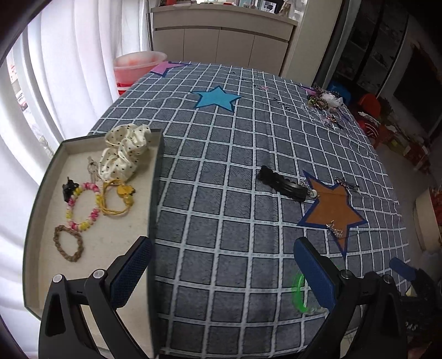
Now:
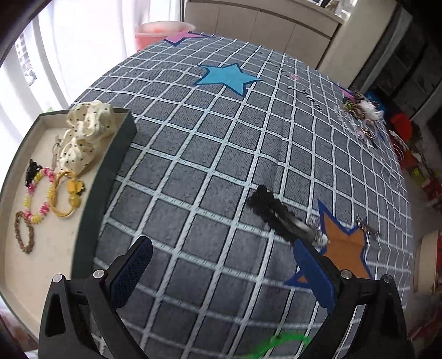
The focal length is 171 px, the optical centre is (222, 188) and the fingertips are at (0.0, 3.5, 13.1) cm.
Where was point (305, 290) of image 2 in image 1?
[313, 228]
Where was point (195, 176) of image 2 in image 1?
[219, 167]
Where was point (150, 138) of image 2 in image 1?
[178, 149]
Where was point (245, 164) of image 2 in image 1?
[248, 156]
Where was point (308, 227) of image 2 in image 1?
[301, 186]
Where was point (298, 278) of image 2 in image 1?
[306, 219]
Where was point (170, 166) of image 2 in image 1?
[200, 164]
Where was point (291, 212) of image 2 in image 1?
[286, 179]
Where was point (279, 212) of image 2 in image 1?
[279, 181]
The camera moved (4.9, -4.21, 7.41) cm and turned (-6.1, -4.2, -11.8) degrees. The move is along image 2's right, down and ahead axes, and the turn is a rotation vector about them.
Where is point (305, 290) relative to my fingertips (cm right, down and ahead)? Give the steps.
Match in image 1: (313, 228)
Lens distortion: too large to triangulate
Estimated depth ≈ 13.7 cm
Right of the camera ≈ 8.4 cm
Down from the camera ≈ 10.3 cm
From the fingertips = (right, down, depth) - fingertips = (8.4, 10.3, 13.7) - (0.0, 3.5, 13.1) = (8.4, 6.8, 0.6) cm
Is that point where the fingertips would close? no
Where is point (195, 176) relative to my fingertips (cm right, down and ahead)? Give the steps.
Match in image 1: (219, 167)
Lens distortion: small
Without the rotation = (219, 167) rotated by (6.1, 4.2, 11.8) degrees = (238, 149)
Parallax in x = 238 - 195 = 43 px
Pixels from centre = 238 - 222 = 16 px
Depth = (focal length * move right - pixels from centre * move ahead) / parallax = (171 * 4.9 - 16 * 7.41) / 43 = (837.9 - 118.56) / 43 = 719.34 / 43 = 16.7 cm
Right of the camera = (x - centre x) * depth / focal length = (195 - 222) * 16.7 / 171 = -2.6 cm
Down from the camera = (y - centre y) * depth / focal length = (176 - 188) * 16.7 / 171 = -1.2 cm
From the fingertips = (right, down, depth) - fingertips = (-2.6, -1.2, 16.7) - (0.0, 3.5, 13.1) = (-2.6, -4.7, 3.6) cm
Is that point where the fingertips would close? no
